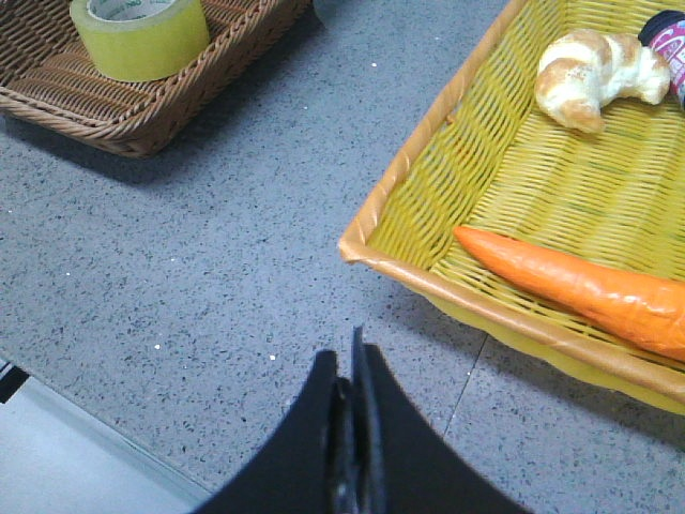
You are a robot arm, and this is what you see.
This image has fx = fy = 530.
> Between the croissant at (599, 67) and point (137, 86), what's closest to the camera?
croissant at (599, 67)
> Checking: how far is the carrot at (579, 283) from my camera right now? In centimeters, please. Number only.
28.8
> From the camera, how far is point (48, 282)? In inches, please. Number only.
14.4
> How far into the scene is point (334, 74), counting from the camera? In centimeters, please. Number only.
48.7
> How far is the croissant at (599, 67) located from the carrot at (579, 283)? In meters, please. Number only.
0.191
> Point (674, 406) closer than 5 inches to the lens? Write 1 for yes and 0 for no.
0
